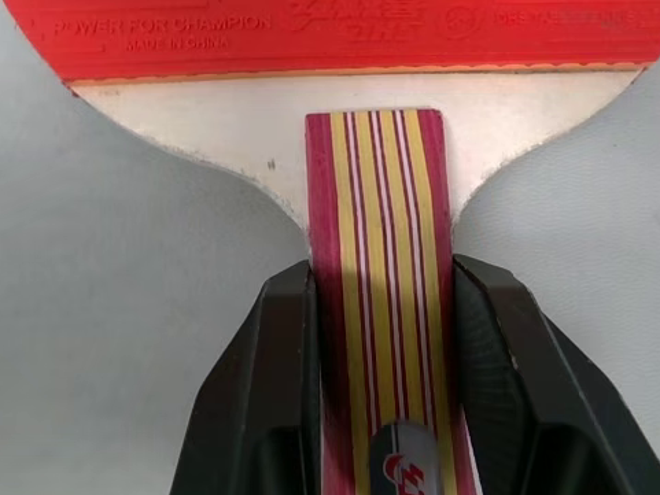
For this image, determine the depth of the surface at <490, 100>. About 102 mm.
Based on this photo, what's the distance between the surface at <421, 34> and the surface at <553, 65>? About 27 mm.
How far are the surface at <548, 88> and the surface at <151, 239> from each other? About 84 mm.
